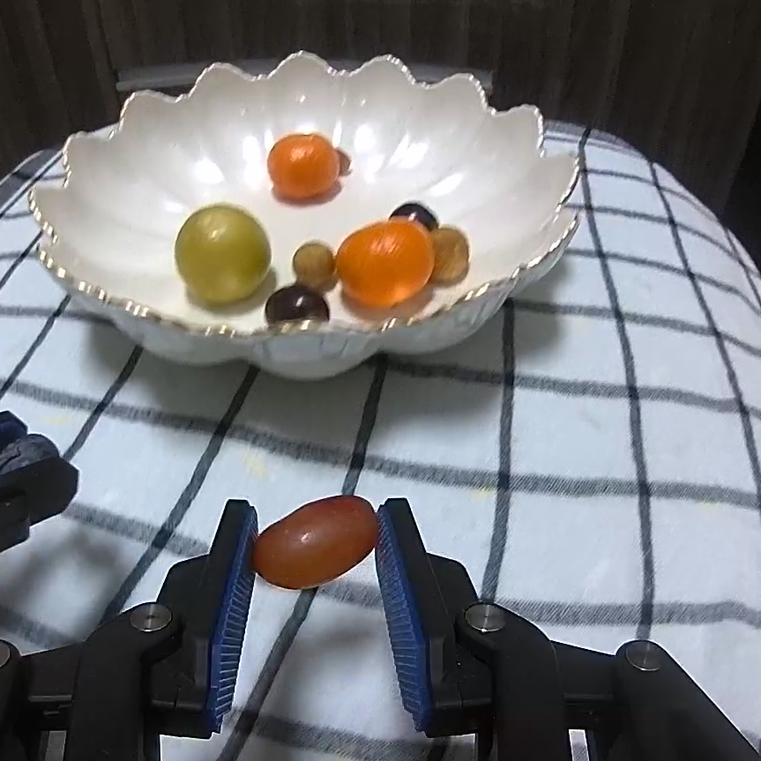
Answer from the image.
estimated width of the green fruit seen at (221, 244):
4.5 cm
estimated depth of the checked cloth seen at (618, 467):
19.8 cm
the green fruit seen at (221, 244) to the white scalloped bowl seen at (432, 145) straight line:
17.6 cm
